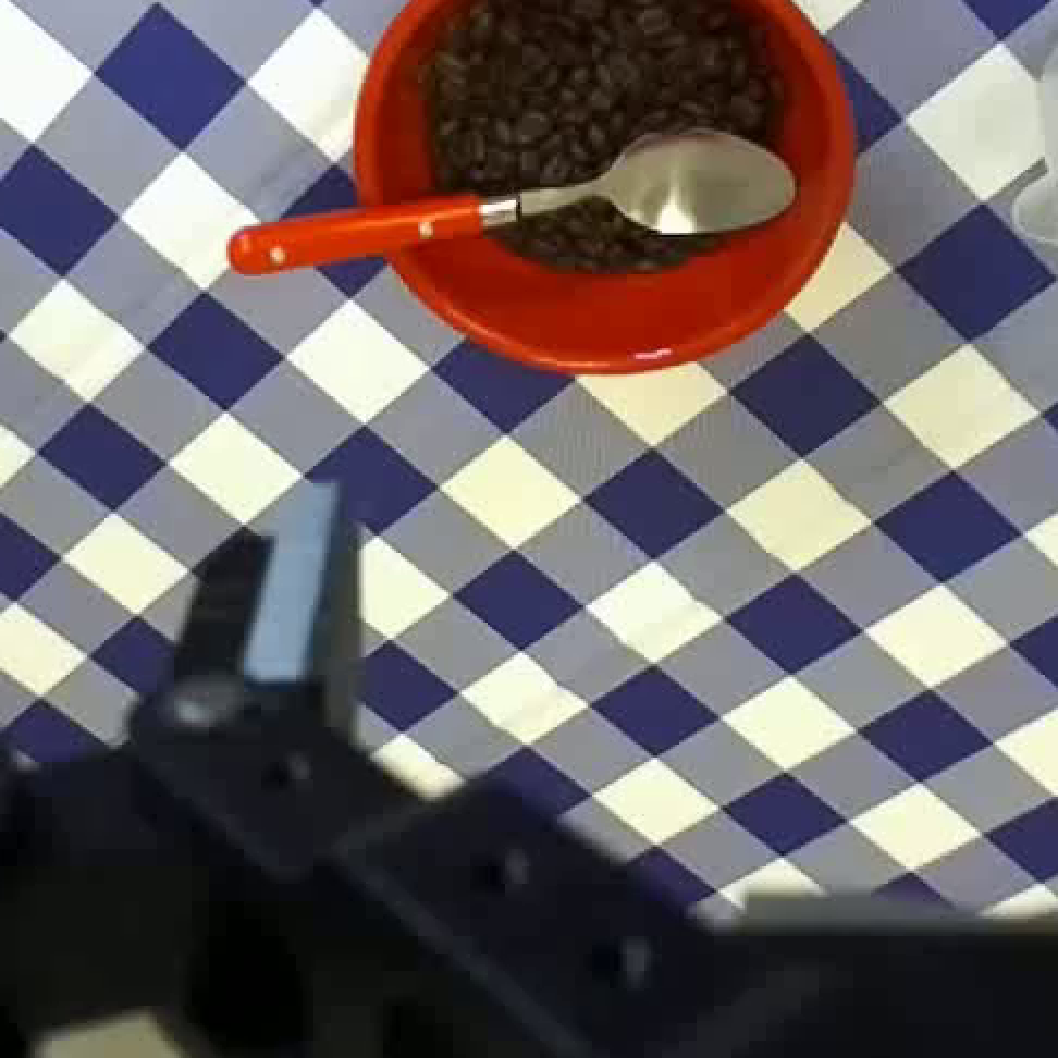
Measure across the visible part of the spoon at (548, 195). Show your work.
Actual size ≈ 17.2 cm
Edge pixels: (295, 218), (792, 173)
Size in pixels = √((792 - 295)² + (218 - 173)²) = 499 px
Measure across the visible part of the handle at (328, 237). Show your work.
Actual size ≈ 8.8 cm
Edge pixels: (230, 254), (484, 212)
Size in pixels = √((484 - 230)² + (254 - 212)²) = 257 px
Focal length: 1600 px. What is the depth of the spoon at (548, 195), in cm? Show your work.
Distance = focal length · actual size / size in pixels = 1600 · 17.2 / 499 = 55.2 cm
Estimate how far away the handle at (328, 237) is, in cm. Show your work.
Distance = focal length · actual size / size in pixels = 1600 · 8.8 / 257 = 54.8 cm
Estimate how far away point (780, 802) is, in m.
0.76
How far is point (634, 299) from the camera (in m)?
0.60
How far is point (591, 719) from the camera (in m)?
0.75
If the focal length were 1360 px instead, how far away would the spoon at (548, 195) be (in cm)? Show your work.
Distance = focal length · actual size / size in pixels = 1360 · 17.2 / 499 = 46.9 cm
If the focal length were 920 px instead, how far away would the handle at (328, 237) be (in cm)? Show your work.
Distance = focal length · actual size / size in pixels = 920 · 8.8 / 257 = 31.5 cm
